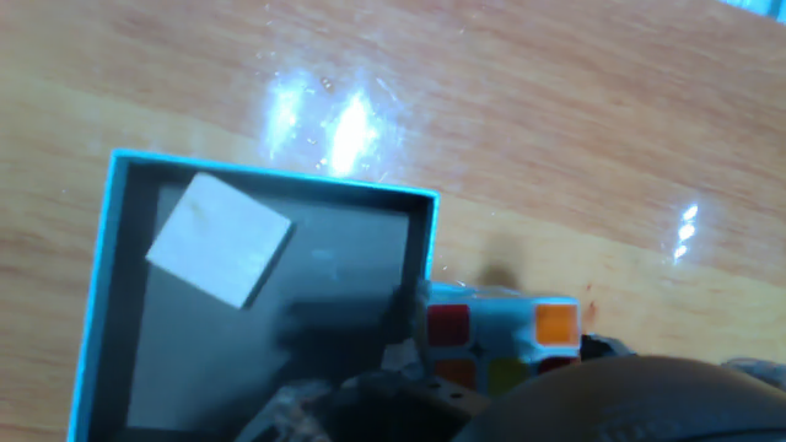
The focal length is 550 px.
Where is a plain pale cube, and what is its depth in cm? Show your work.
Position in the image: (222, 235)
Endpoints: (172, 213), (265, 267)
Apparent span = sqrt((265 - 172)**2 + (267 - 213)**2) = 108 px
Actual span ~ 4.9 cm
Distance from the camera = focal length * actual span / apparent span = 550 * 4.9 / 108 = 25.0 cm
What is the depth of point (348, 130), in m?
0.326
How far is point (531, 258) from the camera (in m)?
0.342
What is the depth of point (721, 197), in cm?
35.9
